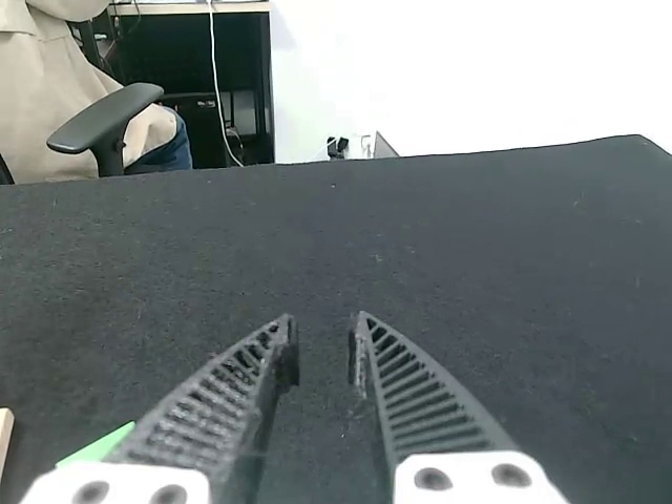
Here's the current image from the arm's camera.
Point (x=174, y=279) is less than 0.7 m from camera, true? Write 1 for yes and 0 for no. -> 1
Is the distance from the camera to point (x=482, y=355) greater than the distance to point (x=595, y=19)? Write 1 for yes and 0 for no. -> 0
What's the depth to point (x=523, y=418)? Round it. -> 0.24 m.
